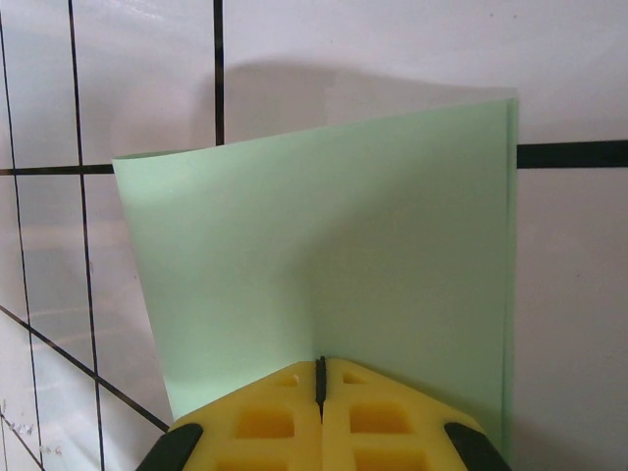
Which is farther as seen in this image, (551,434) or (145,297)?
(145,297)

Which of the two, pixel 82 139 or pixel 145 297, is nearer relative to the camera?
pixel 145 297

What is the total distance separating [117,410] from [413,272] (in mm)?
166

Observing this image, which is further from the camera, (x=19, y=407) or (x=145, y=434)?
(x=19, y=407)

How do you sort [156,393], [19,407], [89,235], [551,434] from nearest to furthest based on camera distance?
1. [551,434]
2. [156,393]
3. [89,235]
4. [19,407]

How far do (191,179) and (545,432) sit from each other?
99 mm

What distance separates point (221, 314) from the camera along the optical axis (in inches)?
4.38

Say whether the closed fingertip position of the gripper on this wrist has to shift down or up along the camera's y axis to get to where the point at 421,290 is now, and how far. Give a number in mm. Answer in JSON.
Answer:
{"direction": "up", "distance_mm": 24}

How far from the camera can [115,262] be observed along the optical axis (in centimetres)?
16.2

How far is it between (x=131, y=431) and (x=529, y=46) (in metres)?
0.20

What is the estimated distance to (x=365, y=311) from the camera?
0.08 meters

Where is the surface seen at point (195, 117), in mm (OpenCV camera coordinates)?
(-36, -37, 117)

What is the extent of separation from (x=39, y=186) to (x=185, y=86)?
5.68 inches

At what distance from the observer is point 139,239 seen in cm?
12.9

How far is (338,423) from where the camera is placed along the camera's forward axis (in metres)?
0.06

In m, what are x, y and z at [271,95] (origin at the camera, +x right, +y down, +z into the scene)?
(-0.011, -0.036, 0.097)

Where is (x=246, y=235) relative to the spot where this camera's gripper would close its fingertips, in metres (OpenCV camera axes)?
(-0.019, -0.035, 0.007)

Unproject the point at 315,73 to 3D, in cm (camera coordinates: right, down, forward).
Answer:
(0.0, -3.8, 8.8)

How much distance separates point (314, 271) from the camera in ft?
0.30

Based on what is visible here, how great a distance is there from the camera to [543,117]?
6.2 centimetres

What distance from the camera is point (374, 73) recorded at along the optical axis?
7.9cm

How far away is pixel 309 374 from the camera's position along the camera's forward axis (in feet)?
0.27

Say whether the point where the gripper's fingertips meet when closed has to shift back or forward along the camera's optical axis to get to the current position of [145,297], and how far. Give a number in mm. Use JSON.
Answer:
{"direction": "forward", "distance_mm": 39}

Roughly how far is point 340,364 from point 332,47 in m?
0.07

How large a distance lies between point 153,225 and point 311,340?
64 mm

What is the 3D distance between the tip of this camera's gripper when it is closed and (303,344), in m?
0.01

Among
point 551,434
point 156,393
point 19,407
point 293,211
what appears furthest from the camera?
point 19,407
